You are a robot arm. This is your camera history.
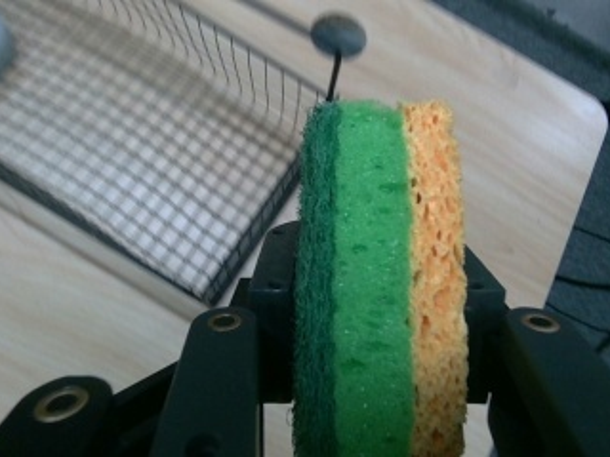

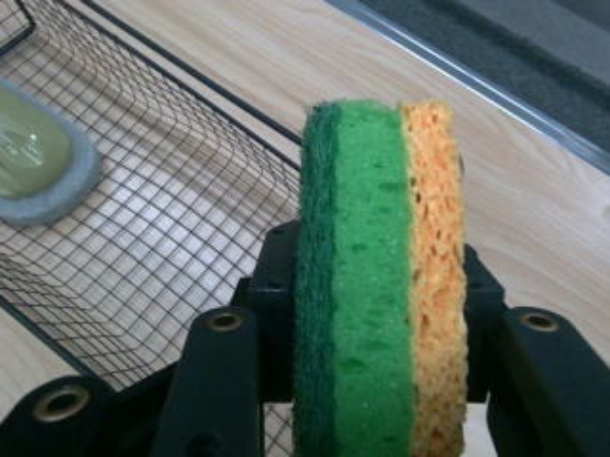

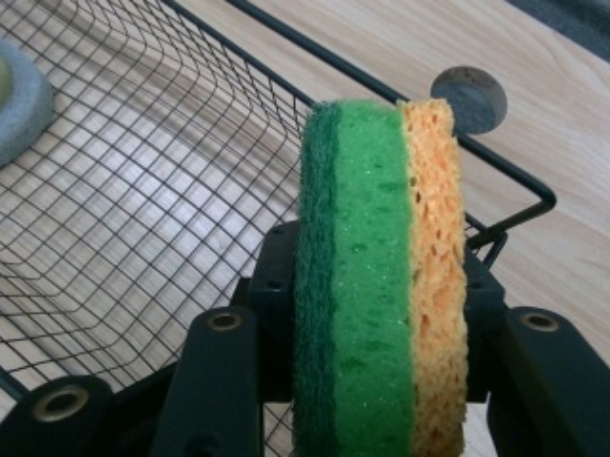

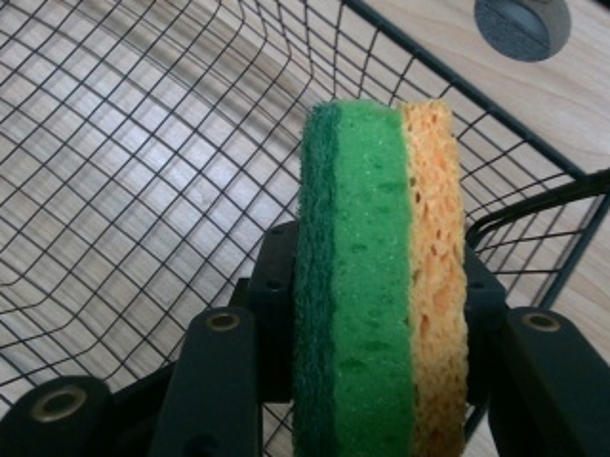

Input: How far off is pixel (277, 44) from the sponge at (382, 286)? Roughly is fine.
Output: 16 centimeters
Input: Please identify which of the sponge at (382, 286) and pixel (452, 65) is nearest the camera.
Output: the sponge at (382, 286)
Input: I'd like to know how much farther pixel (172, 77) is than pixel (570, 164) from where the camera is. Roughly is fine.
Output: 8 centimeters
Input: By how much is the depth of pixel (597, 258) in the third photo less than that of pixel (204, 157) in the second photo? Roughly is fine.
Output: 9 centimeters
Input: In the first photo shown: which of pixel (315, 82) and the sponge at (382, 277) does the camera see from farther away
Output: pixel (315, 82)
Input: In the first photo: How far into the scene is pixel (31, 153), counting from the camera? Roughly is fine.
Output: 30 centimeters
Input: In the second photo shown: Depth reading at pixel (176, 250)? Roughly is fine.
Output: 29 centimeters
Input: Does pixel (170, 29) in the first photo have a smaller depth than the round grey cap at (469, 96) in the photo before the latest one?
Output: no
